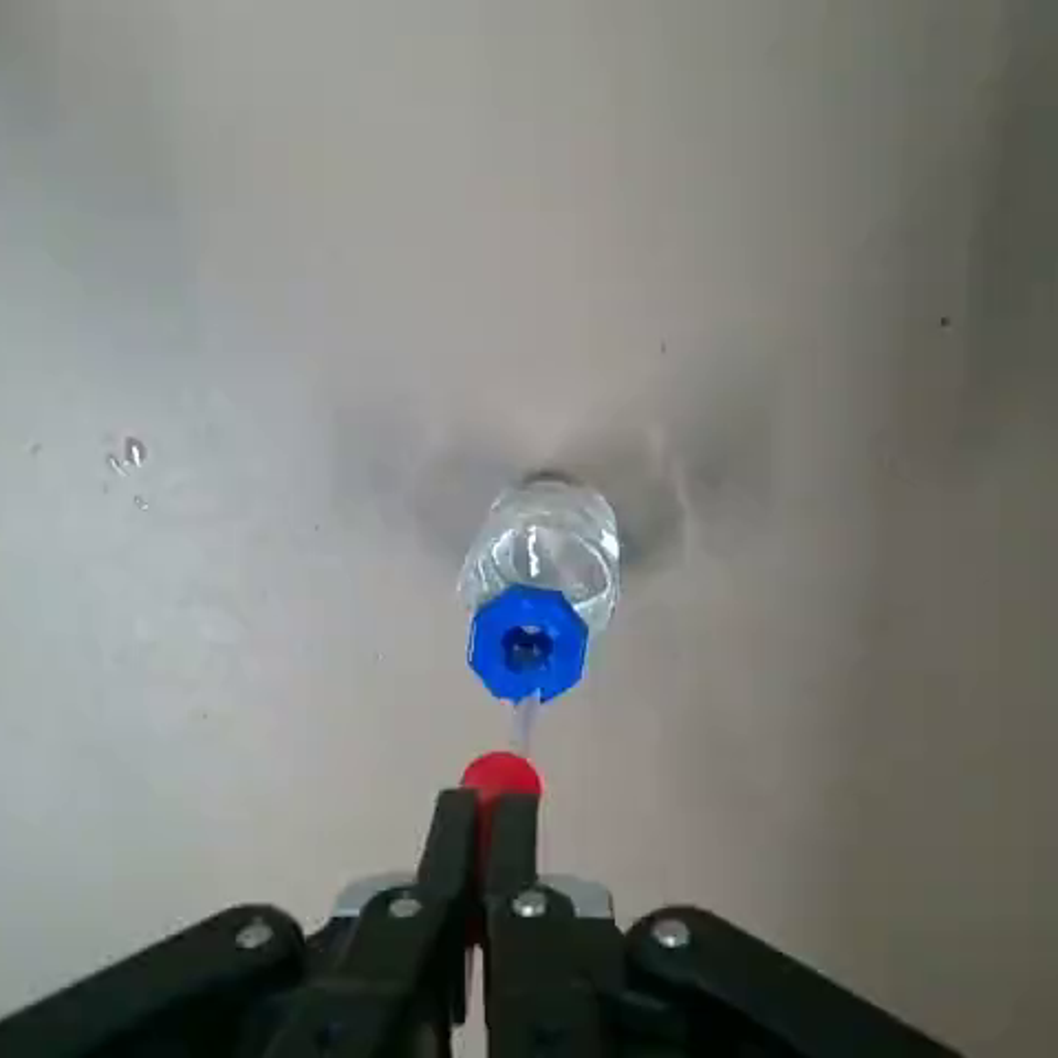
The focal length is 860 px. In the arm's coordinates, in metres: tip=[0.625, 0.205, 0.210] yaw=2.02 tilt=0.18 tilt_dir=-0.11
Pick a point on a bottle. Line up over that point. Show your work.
Bottle: pixel (538, 585)
Going straight down, the gripper lands at: (542, 633)
Gap right in the picture: about -0.002 m
Gap up in the picture: about 0.010 m
Picture right, in the arm's axes = (cos(yaw), sin(yaw)) = (cos(2.02), sin(2.02)) = (-0.434, 0.901)
Picture up, in the arm's axes = (-sin(yaw), cos(yaw)) = (-0.901, -0.434)
Move = gap right * picture right + gap up * picture up = -0.002 * (-0.434, 0.901) + 0.010 * (-0.901, -0.434) = (-0.008, -0.006) m
Goal = tip + move = (0.625, 0.205) + (-0.008, -0.006) = (0.617, 0.199) m
Length of the move = sqrt((-0.008)^2 + (-0.006)^2) = 0.010 m
Lined up before moving (within 0.02 m)? 0.010 < 0.02, so yes
